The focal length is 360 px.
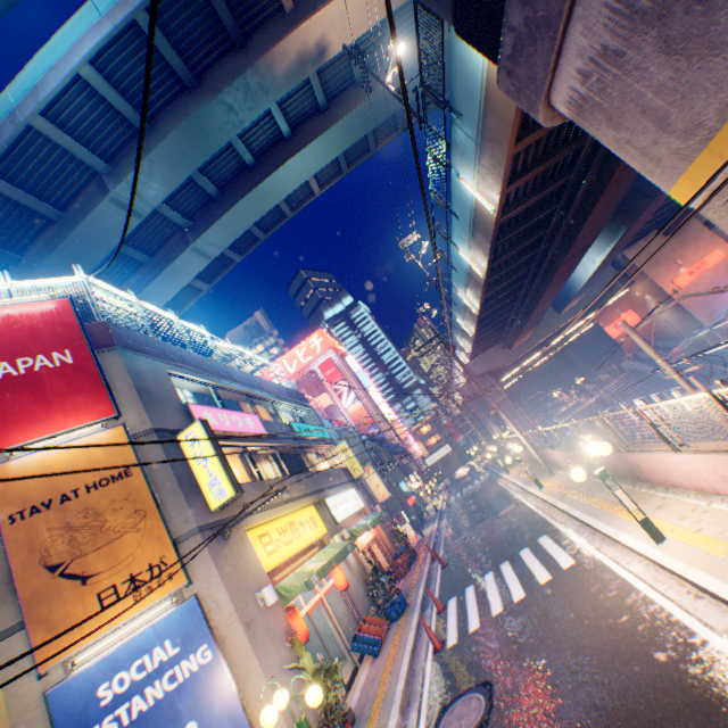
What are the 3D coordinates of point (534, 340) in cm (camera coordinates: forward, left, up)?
(3334, -1558, 214)

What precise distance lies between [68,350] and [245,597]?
8163 mm

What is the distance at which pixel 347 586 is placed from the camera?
13.6 m

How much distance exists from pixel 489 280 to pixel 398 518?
2238 centimetres

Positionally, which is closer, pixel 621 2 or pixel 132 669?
pixel 621 2

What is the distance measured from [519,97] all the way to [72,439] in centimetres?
1275

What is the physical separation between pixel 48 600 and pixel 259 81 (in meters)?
21.6

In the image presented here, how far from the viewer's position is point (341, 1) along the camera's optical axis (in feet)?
56.6

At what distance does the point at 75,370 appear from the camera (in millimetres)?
9898

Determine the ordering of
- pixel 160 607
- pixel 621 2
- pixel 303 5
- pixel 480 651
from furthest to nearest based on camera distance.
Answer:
pixel 303 5, pixel 480 651, pixel 160 607, pixel 621 2

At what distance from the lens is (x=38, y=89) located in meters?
15.6

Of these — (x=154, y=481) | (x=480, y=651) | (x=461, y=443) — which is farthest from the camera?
(x=461, y=443)

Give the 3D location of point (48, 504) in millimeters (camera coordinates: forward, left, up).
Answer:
(8031, 6965, -3100)

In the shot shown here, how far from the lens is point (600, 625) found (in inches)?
263

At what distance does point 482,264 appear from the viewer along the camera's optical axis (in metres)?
16.7

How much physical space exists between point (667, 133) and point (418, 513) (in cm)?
3368

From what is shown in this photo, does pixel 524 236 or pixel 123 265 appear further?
pixel 123 265

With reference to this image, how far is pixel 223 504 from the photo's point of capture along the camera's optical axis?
9.88m

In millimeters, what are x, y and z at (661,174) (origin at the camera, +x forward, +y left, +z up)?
(5941, -4855, 3091)

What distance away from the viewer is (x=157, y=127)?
18.1 m

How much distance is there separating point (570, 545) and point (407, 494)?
25.0 m

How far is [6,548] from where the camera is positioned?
7.52 metres

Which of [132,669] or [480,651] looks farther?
[480,651]
